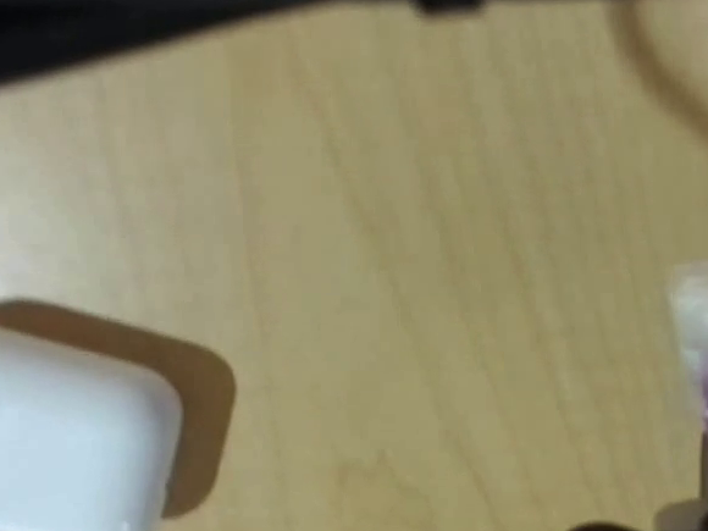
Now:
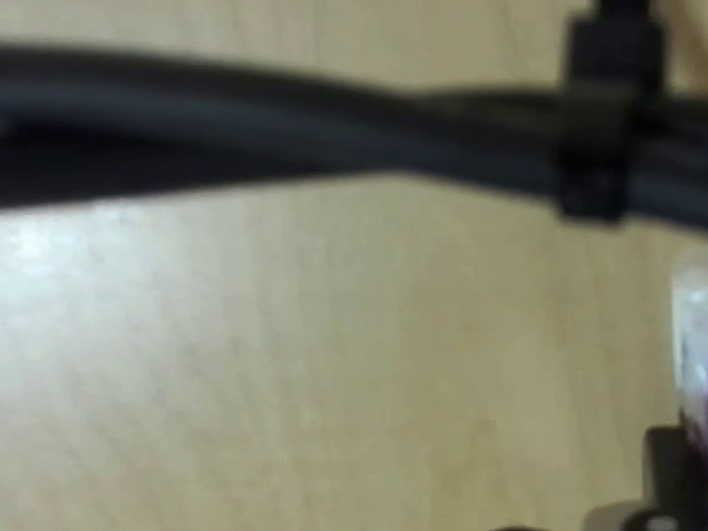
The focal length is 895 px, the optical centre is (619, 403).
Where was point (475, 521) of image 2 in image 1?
[275, 122]
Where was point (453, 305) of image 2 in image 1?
out of view
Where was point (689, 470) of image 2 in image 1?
moved
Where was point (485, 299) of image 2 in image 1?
out of view
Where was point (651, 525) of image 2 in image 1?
on the gripper
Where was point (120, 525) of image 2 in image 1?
out of view
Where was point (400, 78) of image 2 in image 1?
out of view
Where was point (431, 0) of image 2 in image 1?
out of view
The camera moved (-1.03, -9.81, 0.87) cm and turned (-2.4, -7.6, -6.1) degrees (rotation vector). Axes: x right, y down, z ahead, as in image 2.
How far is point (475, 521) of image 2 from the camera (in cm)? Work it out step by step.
Match in image 1: (275, 122)
Lens distortion: small
Without the rotation = (275, 122) rotated by (2.4, 7.6, 6.1) degrees = (434, 64)
Shift in y = 64 - 521 = -457 px
Pixels from centre = 64 - 403 = -339 px
Depth = (focal length × move down - pixels from centre × move ahead) / shift = (895 × (-9.81) - (-339) × 0.87) / (-457) = (-8779.95 - (-294.93)) / (-457) = -8485.02 / (-457) = 18.6 cm
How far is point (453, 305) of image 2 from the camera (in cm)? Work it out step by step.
Match in image 1: out of view, so can't triangulate
Depth by eye ≈ 16.9 cm
